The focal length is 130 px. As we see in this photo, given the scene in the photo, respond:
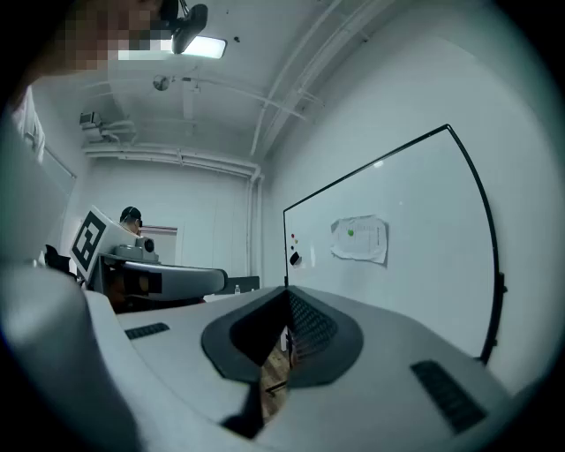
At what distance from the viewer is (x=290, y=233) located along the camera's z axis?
1.05 meters

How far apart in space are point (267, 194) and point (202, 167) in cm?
127.2

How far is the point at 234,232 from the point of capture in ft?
6.85

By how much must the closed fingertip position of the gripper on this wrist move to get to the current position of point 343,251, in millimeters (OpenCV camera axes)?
(315, 97, 540)

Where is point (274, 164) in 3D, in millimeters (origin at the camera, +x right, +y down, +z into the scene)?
(-204, -1145, 2510)

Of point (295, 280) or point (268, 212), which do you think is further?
point (268, 212)

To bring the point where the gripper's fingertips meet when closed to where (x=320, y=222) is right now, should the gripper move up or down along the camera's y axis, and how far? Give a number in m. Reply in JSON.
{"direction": "up", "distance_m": 0.049}

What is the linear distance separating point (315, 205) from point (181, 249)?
6.395 feet

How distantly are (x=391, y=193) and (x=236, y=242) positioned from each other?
2064 mm

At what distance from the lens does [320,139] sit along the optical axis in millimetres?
1411

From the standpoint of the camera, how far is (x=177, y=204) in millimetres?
1746

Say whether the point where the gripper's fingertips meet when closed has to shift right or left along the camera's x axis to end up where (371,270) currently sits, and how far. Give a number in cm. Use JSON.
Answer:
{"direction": "right", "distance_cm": 39.3}

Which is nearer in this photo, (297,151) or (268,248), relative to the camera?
(297,151)

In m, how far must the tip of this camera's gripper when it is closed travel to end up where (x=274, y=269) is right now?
2.05

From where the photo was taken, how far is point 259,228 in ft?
7.34

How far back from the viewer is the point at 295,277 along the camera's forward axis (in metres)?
0.95

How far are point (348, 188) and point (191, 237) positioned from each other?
82.41 inches

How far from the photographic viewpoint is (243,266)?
2.02 m

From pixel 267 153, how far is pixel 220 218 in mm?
1703

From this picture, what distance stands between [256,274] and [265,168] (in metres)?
2.08

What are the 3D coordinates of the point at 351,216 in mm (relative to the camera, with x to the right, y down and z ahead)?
(338, -28, 625)

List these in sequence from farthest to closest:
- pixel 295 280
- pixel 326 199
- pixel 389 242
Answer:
pixel 295 280
pixel 326 199
pixel 389 242

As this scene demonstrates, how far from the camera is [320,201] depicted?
0.81 m

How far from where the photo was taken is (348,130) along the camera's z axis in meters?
1.05

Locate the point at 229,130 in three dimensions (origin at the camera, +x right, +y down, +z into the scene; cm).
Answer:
(-109.7, -182.8, 221.8)

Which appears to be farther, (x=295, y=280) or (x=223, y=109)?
(x=223, y=109)

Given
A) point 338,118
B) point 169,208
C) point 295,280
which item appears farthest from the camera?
point 169,208
